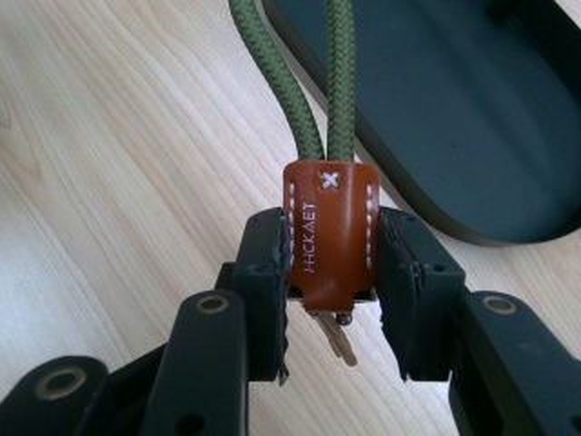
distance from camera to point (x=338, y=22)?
96 millimeters.
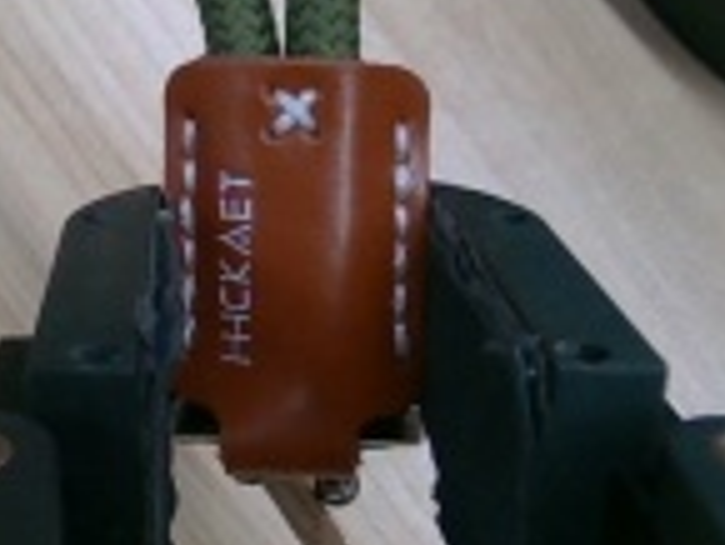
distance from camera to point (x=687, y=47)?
250 millimeters.
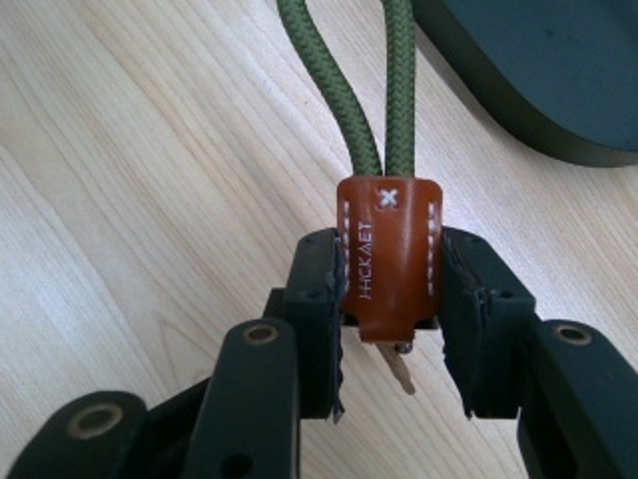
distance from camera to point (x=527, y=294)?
73 millimeters.
